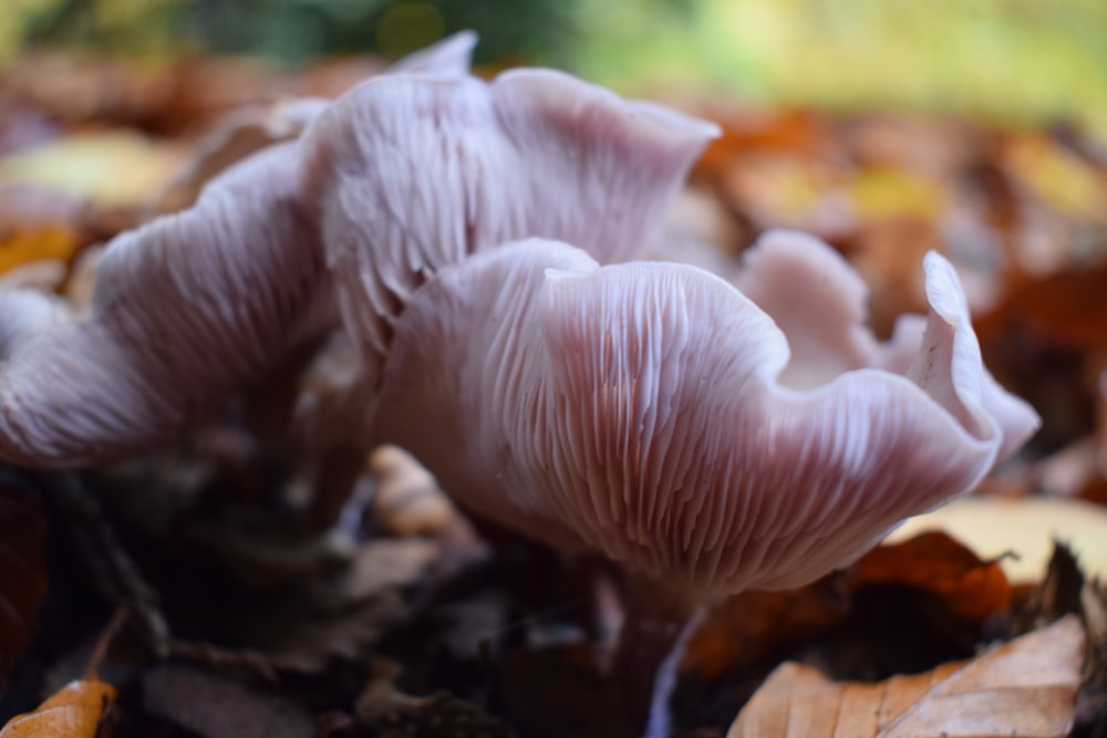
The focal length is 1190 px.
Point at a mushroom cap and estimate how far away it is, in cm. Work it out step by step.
Location: (691, 406)
Edges: (385, 380), (1027, 433)
Size in pixels = sqrt((1027 - 385)^2 + (433 - 380)^2) = 644 px
Actual size ≈ 8.5 cm
Depth = focal length * actual size / size in pixels = 1190 * 8.5 / 644 = 15.7 cm
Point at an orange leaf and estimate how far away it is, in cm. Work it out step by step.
Location: (940, 573)
Edges: (868, 552), (1010, 594)
Size in pixels = sqrt((1010 - 868)^2 + (594 - 552)^2) = 148 px
Actual size ≈ 2.4 cm
Depth = focal length * actual size / size in pixels = 1190 * 2.4 / 148 = 19.3 cm
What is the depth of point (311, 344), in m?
0.215
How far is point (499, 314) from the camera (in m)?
0.165
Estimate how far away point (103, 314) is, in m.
0.182
